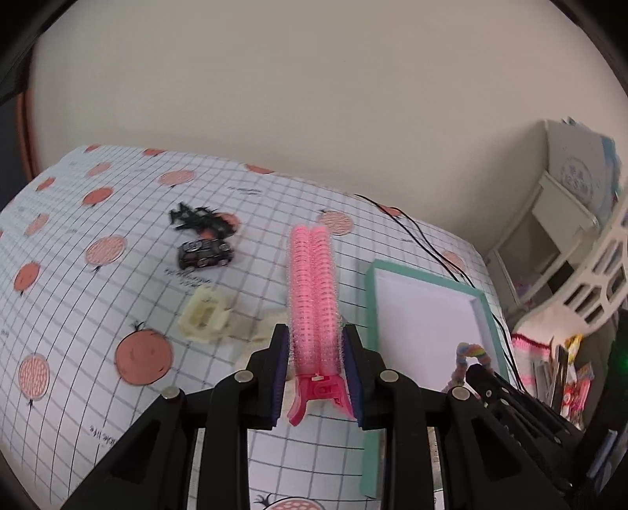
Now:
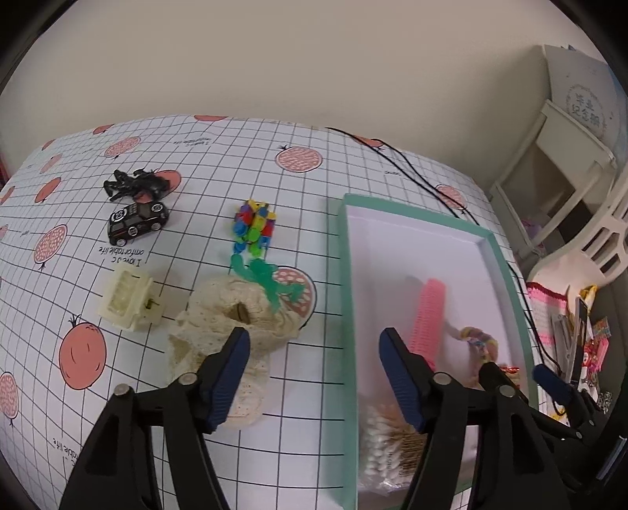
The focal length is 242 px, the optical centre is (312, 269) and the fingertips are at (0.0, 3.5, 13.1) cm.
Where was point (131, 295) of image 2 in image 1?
[209, 315]
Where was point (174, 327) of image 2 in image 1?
[241, 344]
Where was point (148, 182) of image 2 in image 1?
[213, 222]
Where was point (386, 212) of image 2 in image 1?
[402, 275]
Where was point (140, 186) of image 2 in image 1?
[207, 224]
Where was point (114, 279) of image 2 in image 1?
[194, 299]
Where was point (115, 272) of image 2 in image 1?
[195, 294]
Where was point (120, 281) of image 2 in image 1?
[200, 303]
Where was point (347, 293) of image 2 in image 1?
[373, 334]
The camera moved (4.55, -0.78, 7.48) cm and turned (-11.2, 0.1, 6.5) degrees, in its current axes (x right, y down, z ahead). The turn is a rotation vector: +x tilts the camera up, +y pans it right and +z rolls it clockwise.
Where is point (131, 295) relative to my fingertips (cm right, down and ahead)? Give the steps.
In image 1: (209, 315)
Lens distortion: too large to triangulate
Depth by eye ≈ 15.2 cm
Right of the camera ≈ -14.5 cm
Down from the camera ≈ 2.0 cm
Offset = (right, down, depth) − fingertips = (-14.5, 2.0, 15.2) − (0.0, 3.5, 13.1) = (-14.5, -1.5, 2.1) cm
Would closing now pinch that exact spot? no
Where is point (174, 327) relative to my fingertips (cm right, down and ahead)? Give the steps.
In image 1: (241, 344)
Lens distortion: too large to triangulate
Depth by eye ≈ 14.0 cm
Right of the camera ≈ -9.3 cm
Down from the camera ≈ 3.9 cm
Offset = (right, down, depth) − fingertips = (-9.3, 3.9, 14.0) − (0.0, 3.5, 13.1) = (-9.3, 0.4, 0.9) cm
Would closing now pinch that exact spot? no
